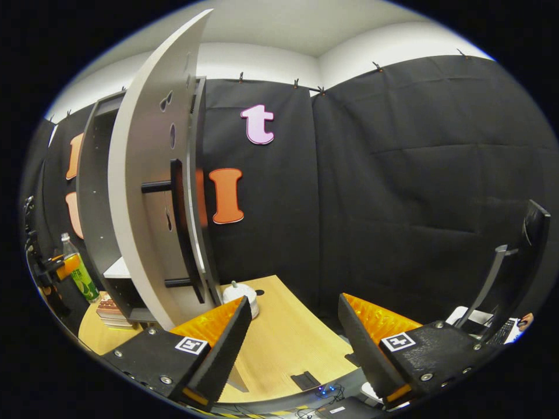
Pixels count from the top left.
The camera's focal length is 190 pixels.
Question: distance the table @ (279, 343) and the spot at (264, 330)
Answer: That's roughly 9.4 cm.

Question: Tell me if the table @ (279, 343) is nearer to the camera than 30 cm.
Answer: Nope.

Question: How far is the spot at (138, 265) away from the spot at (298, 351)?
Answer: 59.4 cm or so.

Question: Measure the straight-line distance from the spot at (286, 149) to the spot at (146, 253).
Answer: 116.0 cm

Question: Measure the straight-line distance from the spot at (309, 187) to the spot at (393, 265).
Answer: ~77.7 cm

